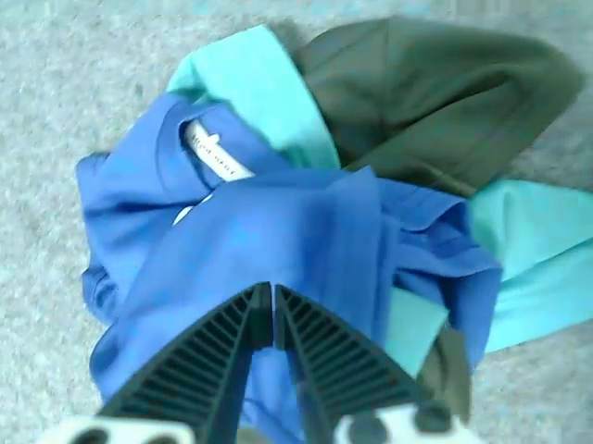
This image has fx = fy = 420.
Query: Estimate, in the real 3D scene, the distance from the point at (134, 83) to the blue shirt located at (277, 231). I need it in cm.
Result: 15.0 cm
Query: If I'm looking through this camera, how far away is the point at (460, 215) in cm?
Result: 19.7 cm
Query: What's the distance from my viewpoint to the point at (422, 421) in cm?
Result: 7.5 cm
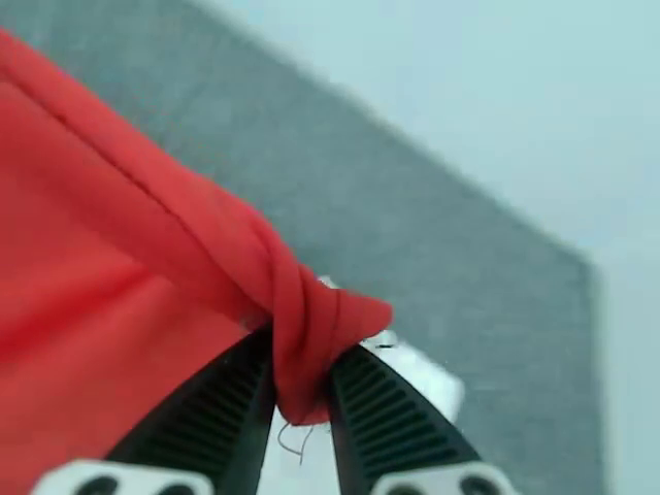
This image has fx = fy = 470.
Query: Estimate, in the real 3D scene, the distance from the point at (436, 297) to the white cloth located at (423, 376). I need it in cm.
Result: 7.3 cm
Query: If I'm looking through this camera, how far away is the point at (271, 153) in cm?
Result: 38.9 cm
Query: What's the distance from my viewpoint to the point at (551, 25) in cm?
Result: 39.9 cm
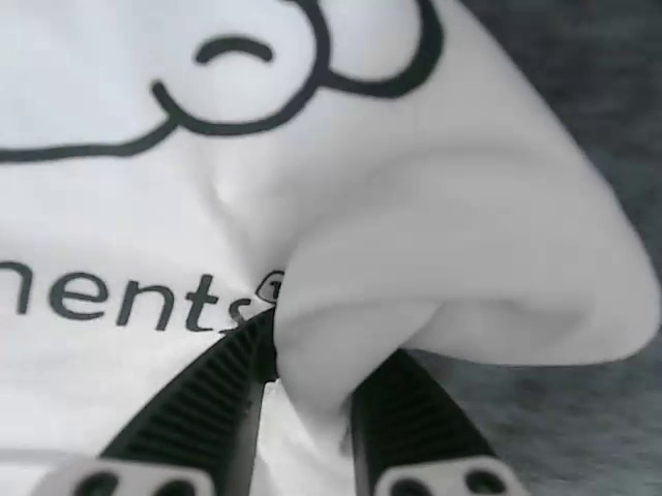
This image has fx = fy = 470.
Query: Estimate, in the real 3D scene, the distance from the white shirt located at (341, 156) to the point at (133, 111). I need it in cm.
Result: 5.5 cm
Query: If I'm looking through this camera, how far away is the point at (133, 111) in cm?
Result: 12.3 cm
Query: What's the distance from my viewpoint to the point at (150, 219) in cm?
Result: 14.1 cm
